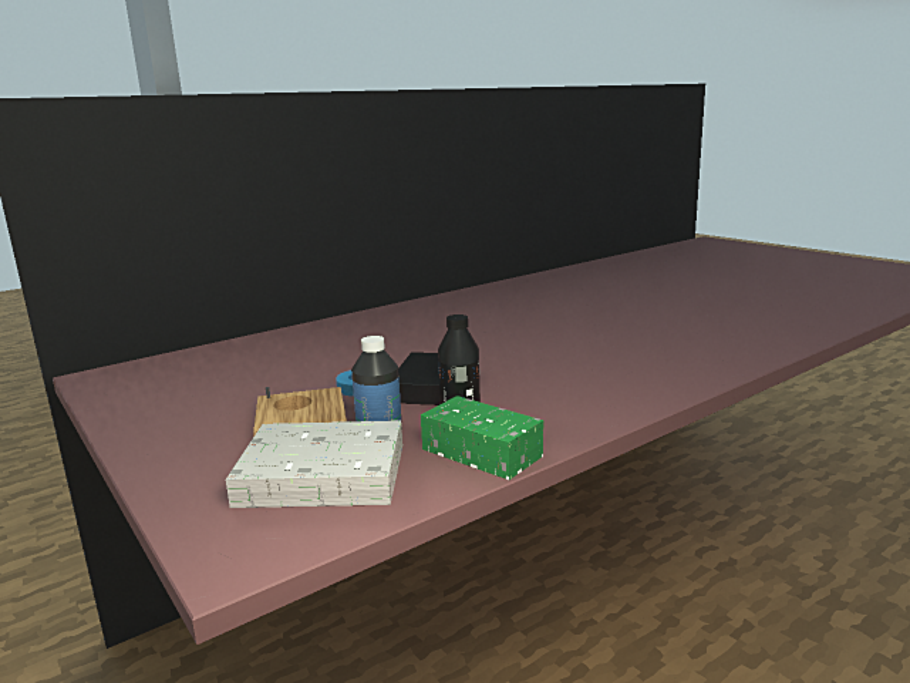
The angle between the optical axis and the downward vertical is 72 degrees.
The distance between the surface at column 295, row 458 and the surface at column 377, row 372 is 16.2 centimeters.
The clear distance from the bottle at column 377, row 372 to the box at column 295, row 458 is 1.9 centimeters.
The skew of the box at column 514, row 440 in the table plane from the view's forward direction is 50 degrees.
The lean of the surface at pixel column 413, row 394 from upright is 0 degrees.
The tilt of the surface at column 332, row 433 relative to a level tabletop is 0 degrees.
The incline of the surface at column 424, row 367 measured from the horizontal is 0 degrees.
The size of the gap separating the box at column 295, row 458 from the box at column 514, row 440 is 2.7 centimeters.
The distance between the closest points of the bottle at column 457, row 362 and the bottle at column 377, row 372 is 5.9 centimeters.
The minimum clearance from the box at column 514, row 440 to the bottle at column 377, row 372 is 5.7 centimeters.
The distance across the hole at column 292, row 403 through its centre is 5.4 centimeters.
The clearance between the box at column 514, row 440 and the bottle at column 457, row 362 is 1.6 centimeters.
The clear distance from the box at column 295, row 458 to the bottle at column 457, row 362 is 8.9 centimeters.
